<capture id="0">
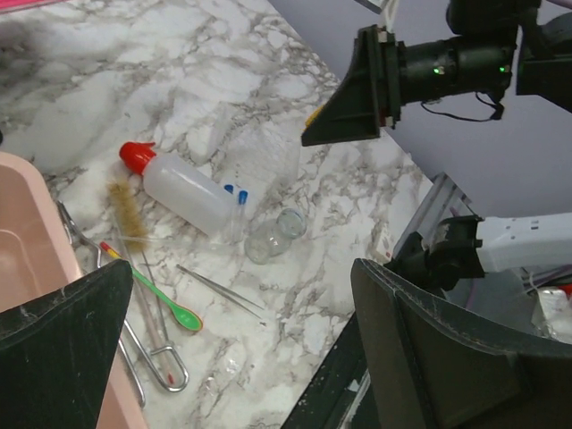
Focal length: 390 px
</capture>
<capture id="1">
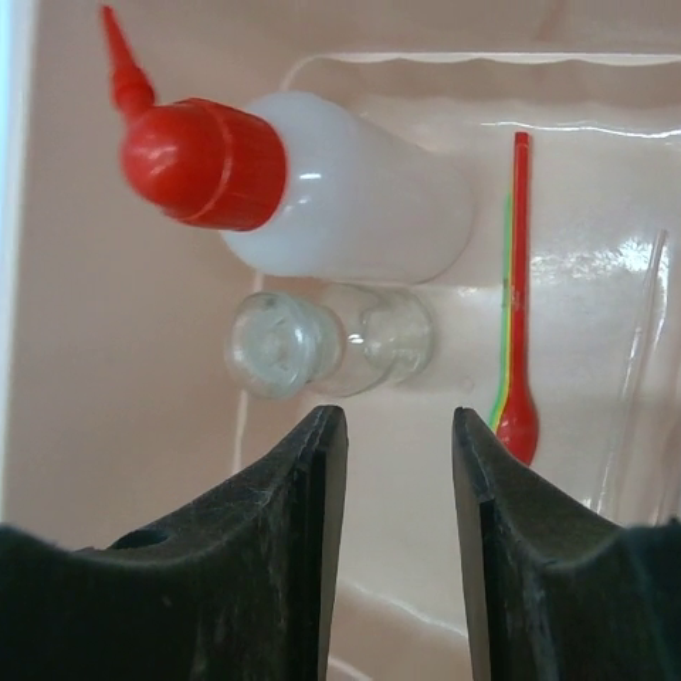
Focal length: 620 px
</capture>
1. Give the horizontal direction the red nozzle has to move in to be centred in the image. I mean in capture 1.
Right.
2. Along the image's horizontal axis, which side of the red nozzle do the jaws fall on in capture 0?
Right.
